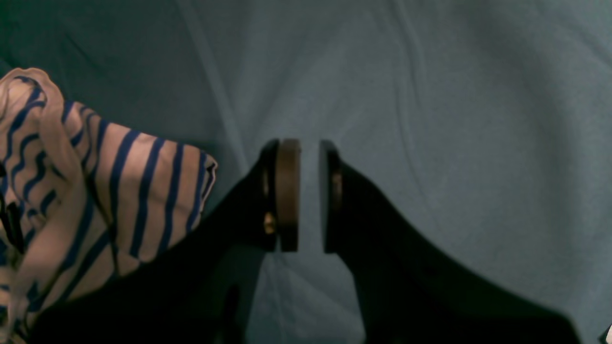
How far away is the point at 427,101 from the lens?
0.189m

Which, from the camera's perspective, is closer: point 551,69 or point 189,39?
point 551,69

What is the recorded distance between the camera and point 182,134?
0.217m

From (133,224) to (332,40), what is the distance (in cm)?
21.3

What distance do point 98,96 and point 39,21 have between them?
98 mm

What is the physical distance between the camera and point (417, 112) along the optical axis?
19.0 centimetres

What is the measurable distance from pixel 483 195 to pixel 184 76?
0.247 m

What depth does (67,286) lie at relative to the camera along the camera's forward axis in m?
0.192

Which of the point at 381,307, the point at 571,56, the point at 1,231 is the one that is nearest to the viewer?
the point at 381,307

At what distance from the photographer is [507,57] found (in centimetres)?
18.0

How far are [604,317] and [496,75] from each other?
0.596 ft

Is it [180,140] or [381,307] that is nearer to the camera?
[381,307]

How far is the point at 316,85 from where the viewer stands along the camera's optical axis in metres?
0.201

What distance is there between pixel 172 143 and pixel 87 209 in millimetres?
85

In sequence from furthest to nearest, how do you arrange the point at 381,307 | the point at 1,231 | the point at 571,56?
the point at 1,231, the point at 571,56, the point at 381,307

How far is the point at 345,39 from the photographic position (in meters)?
0.196

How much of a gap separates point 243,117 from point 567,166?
0.233 meters

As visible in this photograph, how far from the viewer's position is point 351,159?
0.198m

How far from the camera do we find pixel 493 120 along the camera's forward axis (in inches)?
7.16

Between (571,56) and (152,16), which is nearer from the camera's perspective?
(571,56)

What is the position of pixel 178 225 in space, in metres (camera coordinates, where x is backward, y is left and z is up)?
(-0.211, 0.103, -0.043)

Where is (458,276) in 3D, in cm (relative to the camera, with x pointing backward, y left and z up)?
(-5.3, -3.1, -2.1)

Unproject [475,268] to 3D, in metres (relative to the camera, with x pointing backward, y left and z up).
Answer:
(-0.186, -0.121, -0.069)
